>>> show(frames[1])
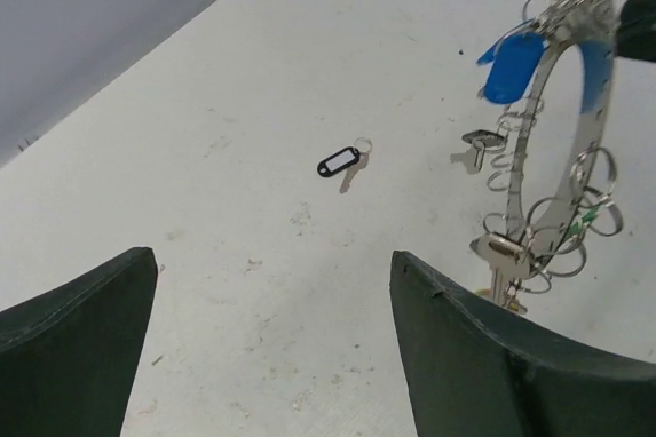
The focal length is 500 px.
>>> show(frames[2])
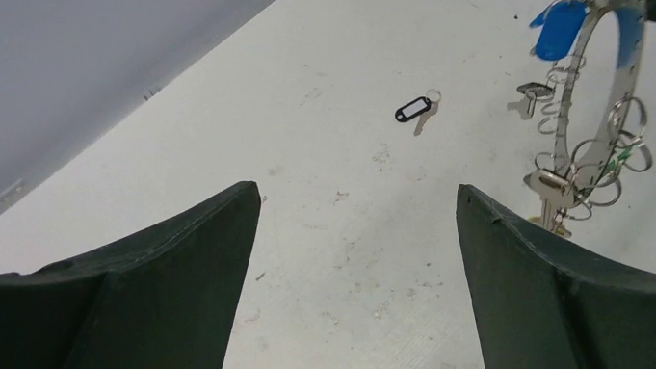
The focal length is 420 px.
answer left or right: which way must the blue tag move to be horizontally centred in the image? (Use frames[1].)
left
